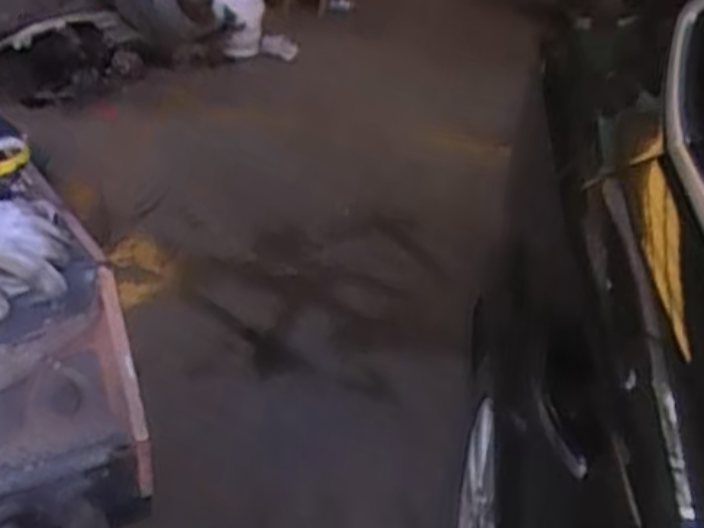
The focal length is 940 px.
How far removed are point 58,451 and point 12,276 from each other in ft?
0.693

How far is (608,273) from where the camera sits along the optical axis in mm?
1784

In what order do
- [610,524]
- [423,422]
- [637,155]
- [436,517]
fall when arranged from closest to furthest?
[637,155] → [610,524] → [436,517] → [423,422]

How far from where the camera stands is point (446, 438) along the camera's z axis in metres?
2.291

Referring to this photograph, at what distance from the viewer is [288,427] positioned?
2.484m

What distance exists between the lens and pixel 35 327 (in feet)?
3.434

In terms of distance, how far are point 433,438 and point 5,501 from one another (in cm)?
142.4

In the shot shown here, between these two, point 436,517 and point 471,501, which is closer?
point 471,501

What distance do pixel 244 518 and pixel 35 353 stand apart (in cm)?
116.2

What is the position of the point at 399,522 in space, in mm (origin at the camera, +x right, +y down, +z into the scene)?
(105, 572, 2080)

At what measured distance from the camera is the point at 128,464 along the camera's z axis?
110.8 cm

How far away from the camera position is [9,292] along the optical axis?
1010 millimetres

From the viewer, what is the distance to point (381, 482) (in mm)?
2199

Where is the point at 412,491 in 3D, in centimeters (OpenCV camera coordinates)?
(13.8, 51.6, 214.5)

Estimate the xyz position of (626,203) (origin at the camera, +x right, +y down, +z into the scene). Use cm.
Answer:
(44.3, -9.7, 154.2)

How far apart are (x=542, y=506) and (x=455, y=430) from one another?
59.0 cm

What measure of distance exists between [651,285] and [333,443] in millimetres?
980

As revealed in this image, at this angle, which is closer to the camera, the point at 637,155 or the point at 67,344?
the point at 67,344

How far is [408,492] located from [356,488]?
127 millimetres

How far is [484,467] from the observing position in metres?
1.709

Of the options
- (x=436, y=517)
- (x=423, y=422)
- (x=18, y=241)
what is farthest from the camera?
(x=423, y=422)

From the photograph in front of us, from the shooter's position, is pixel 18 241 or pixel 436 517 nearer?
pixel 18 241

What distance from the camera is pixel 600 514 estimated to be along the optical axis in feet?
5.380
